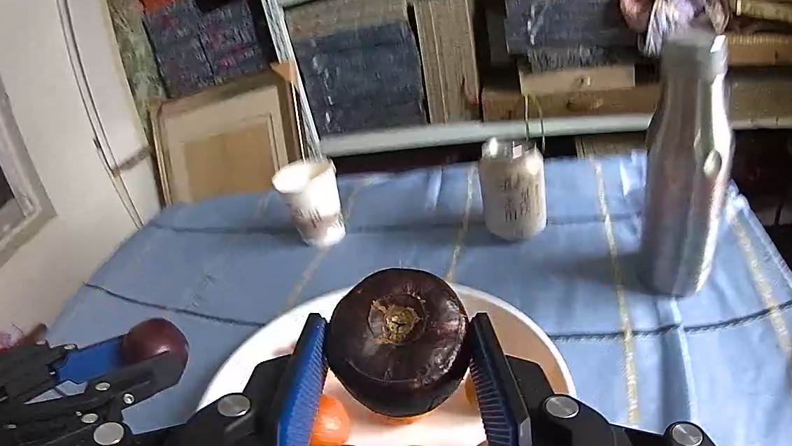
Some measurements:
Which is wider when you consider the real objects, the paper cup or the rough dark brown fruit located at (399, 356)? the paper cup
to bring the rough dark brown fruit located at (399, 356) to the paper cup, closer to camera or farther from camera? farther
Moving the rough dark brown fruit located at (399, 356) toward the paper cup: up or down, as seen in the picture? up
